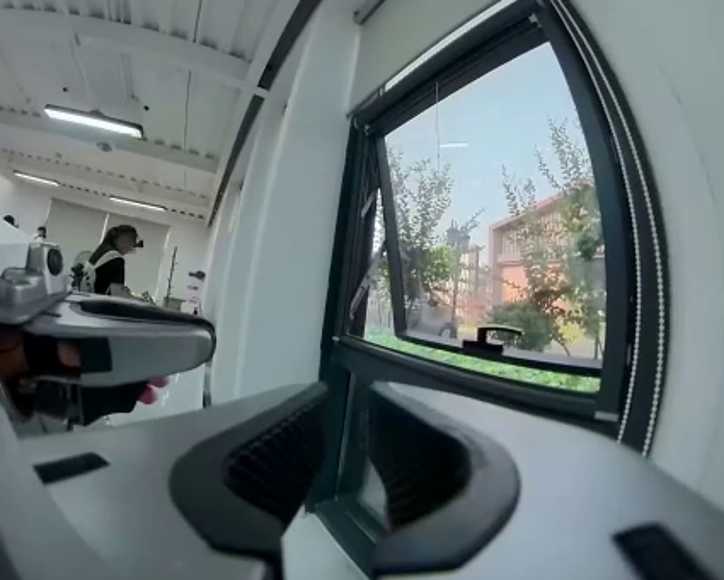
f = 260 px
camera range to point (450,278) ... 0.75 m
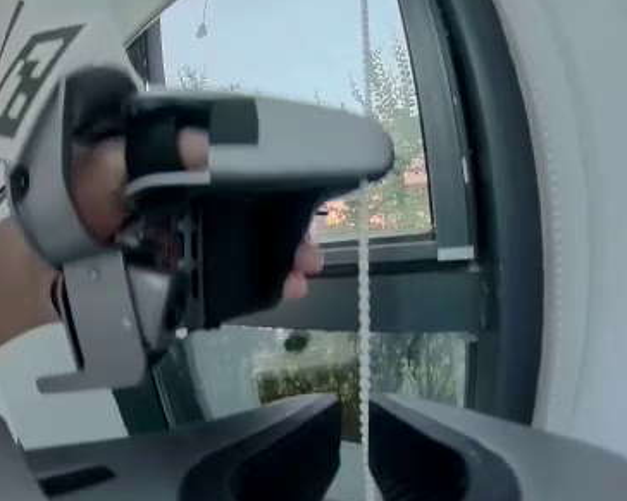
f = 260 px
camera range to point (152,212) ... 0.10 m
